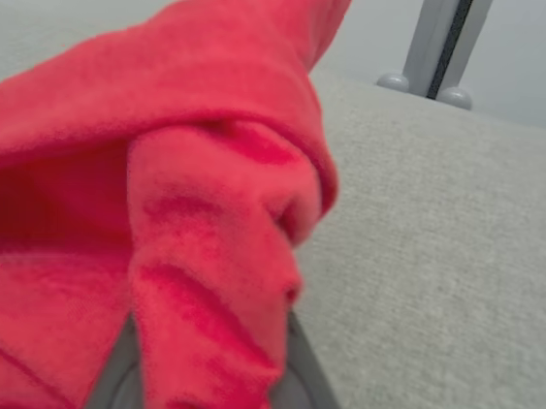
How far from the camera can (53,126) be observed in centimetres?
8.8

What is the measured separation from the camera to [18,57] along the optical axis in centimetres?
29.9

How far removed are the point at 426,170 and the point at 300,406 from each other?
19.1 centimetres

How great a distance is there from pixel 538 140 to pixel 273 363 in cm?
27.0

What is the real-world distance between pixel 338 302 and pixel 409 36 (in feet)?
1.516

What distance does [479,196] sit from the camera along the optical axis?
0.227m

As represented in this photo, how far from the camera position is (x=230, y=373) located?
0.227 feet

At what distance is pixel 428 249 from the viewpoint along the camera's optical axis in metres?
0.194

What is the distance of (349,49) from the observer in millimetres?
588

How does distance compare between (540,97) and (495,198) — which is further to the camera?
(540,97)

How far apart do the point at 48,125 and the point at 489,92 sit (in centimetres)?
55.7

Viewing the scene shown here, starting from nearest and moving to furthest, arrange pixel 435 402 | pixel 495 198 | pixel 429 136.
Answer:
pixel 435 402 < pixel 495 198 < pixel 429 136

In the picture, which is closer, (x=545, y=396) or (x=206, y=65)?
(x=206, y=65)

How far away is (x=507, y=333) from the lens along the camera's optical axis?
0.546ft

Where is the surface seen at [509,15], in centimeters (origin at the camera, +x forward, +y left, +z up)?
(50.7, -23.4, 18.8)

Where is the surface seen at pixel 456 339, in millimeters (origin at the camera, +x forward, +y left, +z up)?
(163, -61, -46)

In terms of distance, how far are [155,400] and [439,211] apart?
0.174 metres

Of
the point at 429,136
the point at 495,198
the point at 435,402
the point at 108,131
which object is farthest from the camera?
the point at 429,136

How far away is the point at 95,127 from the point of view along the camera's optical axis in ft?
0.276

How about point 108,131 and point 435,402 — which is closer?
point 108,131

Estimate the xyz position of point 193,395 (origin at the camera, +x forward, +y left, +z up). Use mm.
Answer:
(67, 12, -28)

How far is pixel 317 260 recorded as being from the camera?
0.183 metres
